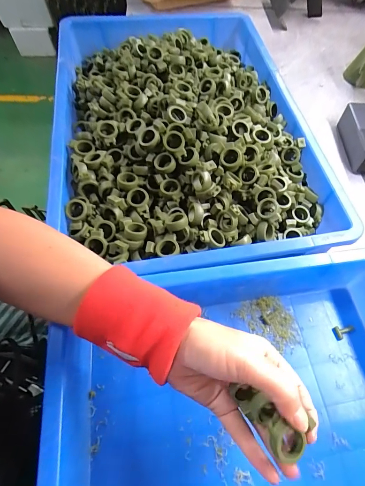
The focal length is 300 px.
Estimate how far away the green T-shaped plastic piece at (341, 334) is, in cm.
37.4
